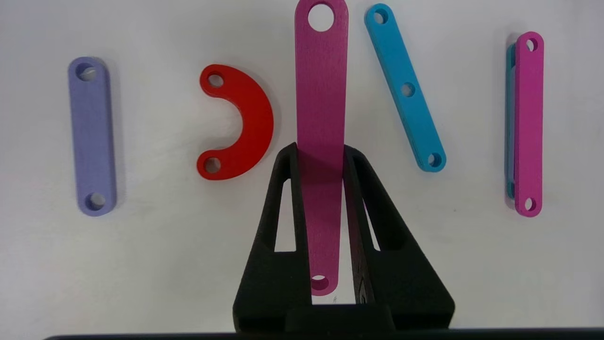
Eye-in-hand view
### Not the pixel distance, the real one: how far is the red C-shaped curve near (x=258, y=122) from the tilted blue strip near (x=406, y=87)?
~10.3 cm

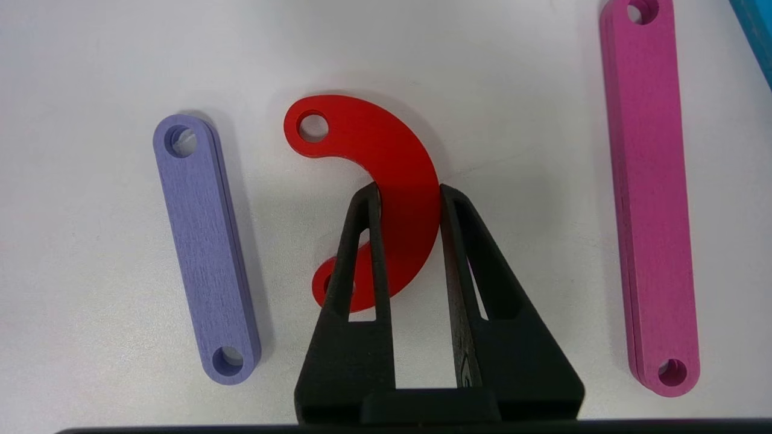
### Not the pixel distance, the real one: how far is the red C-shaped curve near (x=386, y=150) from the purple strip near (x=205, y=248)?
~6.5 cm

